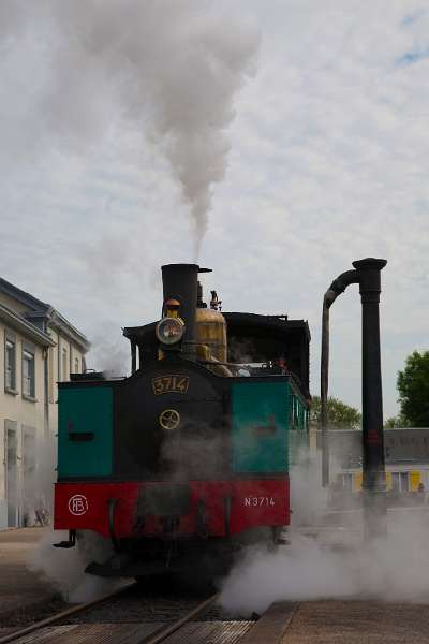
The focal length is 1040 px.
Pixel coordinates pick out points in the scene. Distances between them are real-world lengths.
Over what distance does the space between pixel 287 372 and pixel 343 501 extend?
4744 mm

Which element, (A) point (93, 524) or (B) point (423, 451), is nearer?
(A) point (93, 524)

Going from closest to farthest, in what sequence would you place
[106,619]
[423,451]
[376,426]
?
1. [106,619]
2. [376,426]
3. [423,451]

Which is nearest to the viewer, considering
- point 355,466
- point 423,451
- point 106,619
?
point 106,619

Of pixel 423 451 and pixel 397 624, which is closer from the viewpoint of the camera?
pixel 397 624

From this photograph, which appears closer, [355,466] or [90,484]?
[90,484]

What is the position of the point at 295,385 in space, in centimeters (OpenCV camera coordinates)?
(87, 68, 1113)

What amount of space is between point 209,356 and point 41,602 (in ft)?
9.58

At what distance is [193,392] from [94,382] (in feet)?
3.27

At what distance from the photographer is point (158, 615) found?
351 inches

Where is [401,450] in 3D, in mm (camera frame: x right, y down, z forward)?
(8721, 5972, 48500)

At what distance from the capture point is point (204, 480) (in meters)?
9.75

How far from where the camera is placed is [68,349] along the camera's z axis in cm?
3391

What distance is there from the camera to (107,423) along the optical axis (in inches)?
396

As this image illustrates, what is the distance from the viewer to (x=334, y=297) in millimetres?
11164

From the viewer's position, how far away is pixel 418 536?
12055 millimetres

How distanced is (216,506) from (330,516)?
367 cm

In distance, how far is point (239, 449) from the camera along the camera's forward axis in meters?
9.81

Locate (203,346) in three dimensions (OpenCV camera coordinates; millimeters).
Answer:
(-115, 247, 10664)

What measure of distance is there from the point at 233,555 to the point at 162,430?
136 cm

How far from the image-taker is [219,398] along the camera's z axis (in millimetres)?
9938

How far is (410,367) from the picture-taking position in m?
67.2

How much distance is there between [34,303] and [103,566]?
70.2ft
